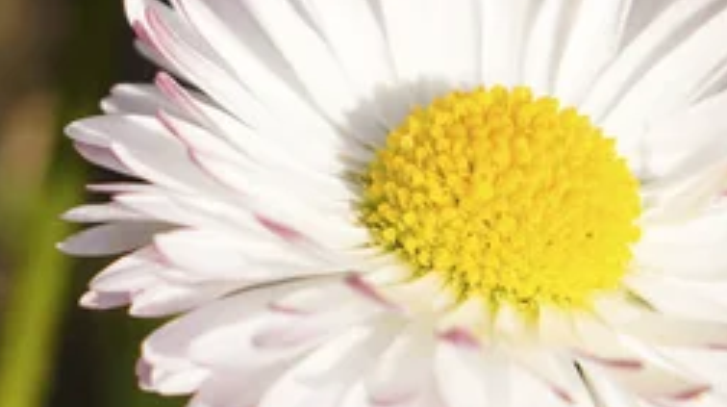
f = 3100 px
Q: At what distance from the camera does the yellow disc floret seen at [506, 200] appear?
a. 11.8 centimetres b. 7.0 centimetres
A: a
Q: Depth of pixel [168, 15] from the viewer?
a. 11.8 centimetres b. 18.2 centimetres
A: a
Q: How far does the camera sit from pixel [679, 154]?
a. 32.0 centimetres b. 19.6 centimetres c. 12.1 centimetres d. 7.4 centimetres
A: c
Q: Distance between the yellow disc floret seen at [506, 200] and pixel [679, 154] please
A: 0.8 centimetres
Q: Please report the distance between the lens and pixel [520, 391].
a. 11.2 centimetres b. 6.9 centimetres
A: a
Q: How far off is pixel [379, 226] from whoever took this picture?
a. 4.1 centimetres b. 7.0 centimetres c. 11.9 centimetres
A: c
